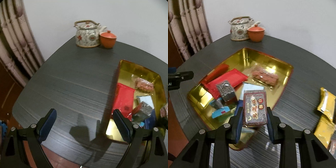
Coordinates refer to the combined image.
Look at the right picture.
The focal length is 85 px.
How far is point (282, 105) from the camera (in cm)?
19.7
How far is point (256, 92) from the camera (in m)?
0.118
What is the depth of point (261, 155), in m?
0.133
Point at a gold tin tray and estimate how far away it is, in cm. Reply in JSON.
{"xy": [268, 59], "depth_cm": 24.3}
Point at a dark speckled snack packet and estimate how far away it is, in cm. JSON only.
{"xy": [255, 107], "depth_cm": 10.7}
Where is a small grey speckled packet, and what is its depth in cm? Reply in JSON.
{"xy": [226, 92], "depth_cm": 15.2}
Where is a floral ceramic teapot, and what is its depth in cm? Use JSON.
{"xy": [239, 30], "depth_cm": 35.2}
